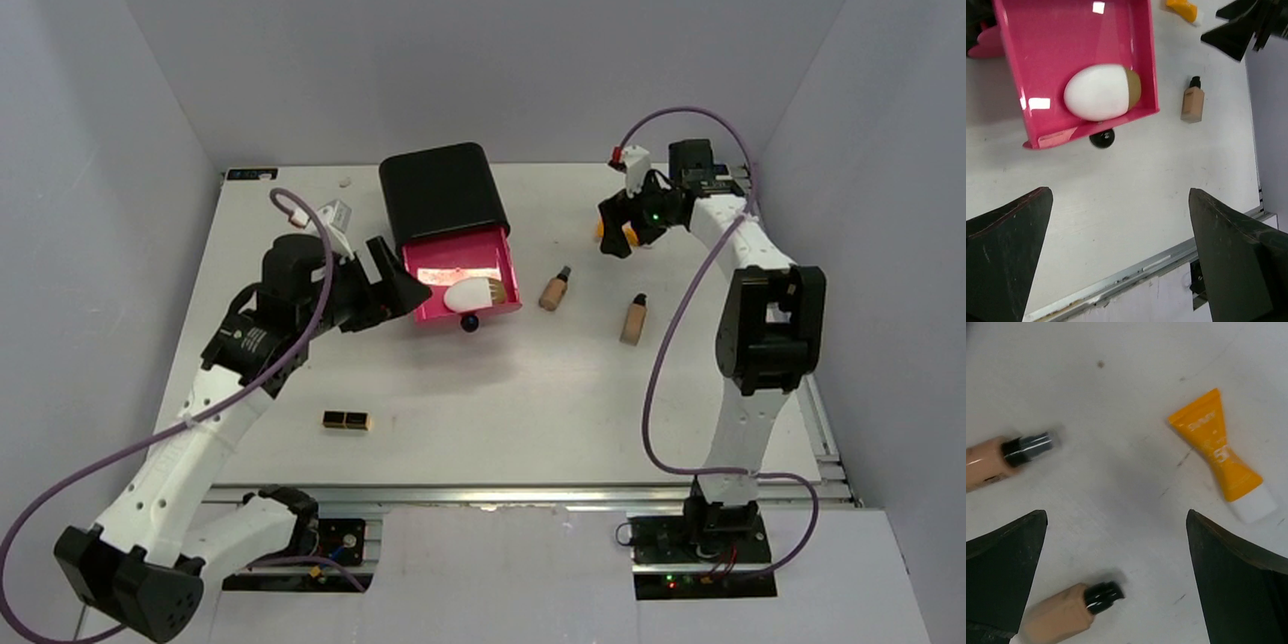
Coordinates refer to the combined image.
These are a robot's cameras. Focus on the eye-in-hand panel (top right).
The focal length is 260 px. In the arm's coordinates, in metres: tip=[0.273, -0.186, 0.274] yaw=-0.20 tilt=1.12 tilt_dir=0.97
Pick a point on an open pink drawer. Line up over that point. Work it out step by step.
Open pink drawer: at (1144, 60)
Where the gripper would land: (1005, 190)
Error right in the picture ≈ 0.118 m
Error up in the picture ≈ 0.159 m
Picture right, in the arm's axes = (cos(yaw), sin(yaw)) = (cos(-0.20), sin(-0.20)) = (0.980, -0.199)
Picture up, in the arm's axes = (-sin(yaw), cos(yaw)) = (0.199, 0.980)
Move = error right × picture right + error up × picture up = 0.118 × (0.980, -0.199) + 0.159 × (0.199, 0.980) = (0.147, 0.132) m
Goal = tip + move = (0.273, -0.186) + (0.147, 0.132) = (0.420, -0.054) m
Length of the move = √(0.147² + 0.132²) = 0.198 m
Lined up already (within 0.02 m)? 0.198 ≥ 0.02, so no
